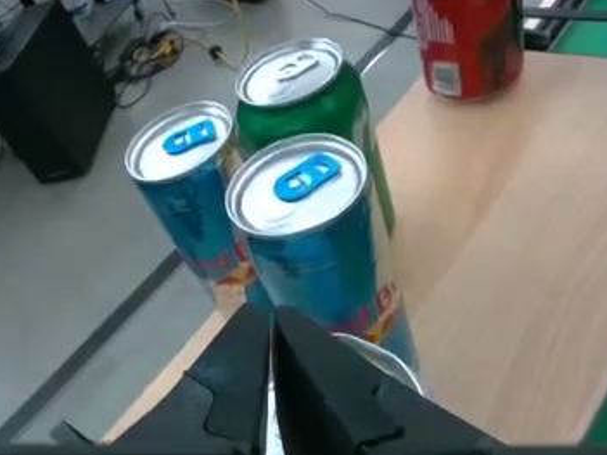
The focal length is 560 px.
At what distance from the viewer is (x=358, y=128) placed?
278 millimetres

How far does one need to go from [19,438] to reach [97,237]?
0.759 metres

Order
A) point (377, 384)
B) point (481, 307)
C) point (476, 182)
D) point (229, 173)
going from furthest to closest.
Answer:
point (476, 182), point (481, 307), point (229, 173), point (377, 384)

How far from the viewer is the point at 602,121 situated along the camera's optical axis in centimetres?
36.7

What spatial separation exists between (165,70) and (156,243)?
116.5cm

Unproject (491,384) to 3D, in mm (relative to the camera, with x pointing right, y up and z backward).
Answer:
(85, -73, -274)

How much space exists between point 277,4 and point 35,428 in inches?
87.30

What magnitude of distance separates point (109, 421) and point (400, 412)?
1.565 m

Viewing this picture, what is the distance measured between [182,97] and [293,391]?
2516 millimetres

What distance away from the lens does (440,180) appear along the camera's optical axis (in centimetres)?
36.9

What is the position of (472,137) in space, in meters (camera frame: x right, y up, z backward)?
(0.108, 0.059, -0.387)

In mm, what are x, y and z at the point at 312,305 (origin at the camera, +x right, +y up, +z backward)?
(2, -29, -210)

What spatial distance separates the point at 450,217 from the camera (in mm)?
347

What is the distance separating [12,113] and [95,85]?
507 mm

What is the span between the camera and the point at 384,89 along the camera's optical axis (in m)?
2.113

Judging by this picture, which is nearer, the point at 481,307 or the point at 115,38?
the point at 481,307

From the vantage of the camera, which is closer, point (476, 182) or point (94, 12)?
point (476, 182)

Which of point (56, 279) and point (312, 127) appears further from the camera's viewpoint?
point (56, 279)

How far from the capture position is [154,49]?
2827mm

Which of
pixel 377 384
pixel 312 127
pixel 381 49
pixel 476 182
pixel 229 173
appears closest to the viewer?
pixel 377 384

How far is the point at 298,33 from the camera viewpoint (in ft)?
8.341

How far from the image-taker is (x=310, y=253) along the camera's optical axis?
19.0 cm

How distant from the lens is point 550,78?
40.4 cm
